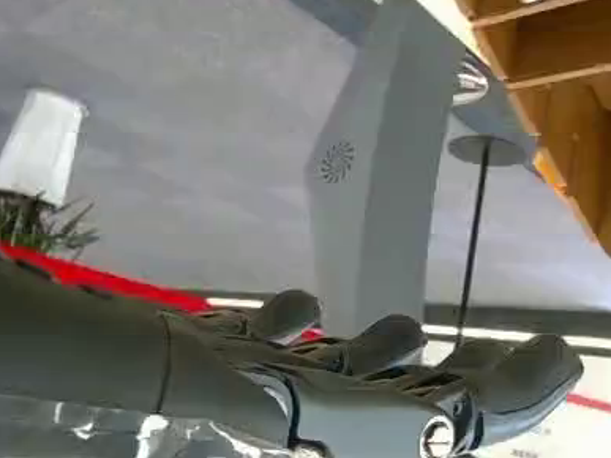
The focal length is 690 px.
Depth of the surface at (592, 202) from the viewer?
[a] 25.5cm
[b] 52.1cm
[a]
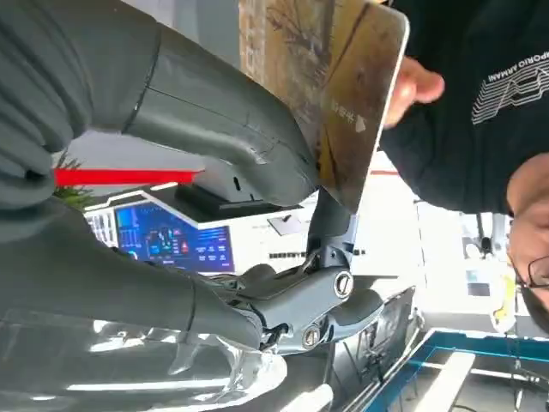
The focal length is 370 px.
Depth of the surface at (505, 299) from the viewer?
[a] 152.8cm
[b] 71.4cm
[a]
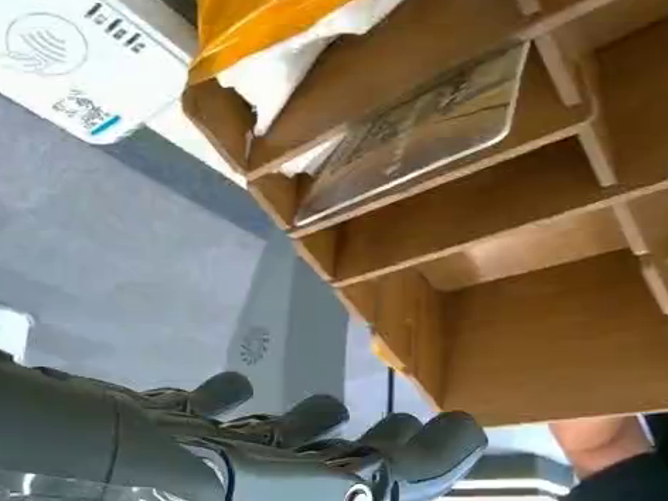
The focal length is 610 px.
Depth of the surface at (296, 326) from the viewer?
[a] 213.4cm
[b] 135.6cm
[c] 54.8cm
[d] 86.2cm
[b]
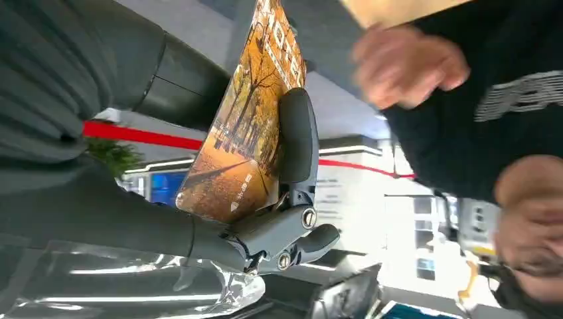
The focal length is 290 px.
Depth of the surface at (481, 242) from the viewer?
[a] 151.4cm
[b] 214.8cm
[a]
